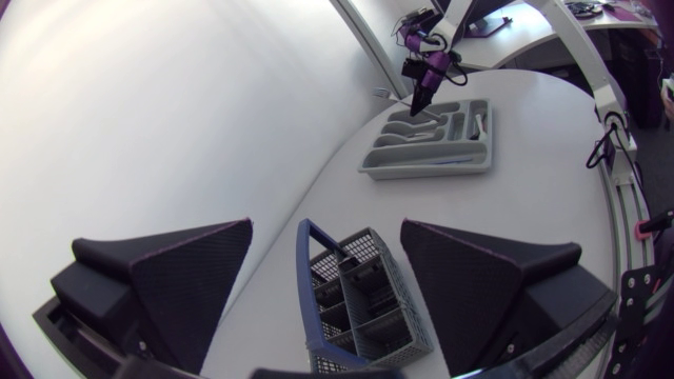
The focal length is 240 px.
Depth-wise, pixel (265, 210) or pixel (199, 294): which comes first? Answer: pixel (199, 294)
is pixel (364, 316) behind pixel (349, 77) depth-wise
Write 1 for yes and 0 for no. Answer: 0
Please identify which of pixel (315, 72) and pixel (132, 79) is nearest the camera. Answer: pixel (132, 79)
distance from pixel (132, 79) to pixel (315, 72)? Report lengths in millimeters. Answer: 723
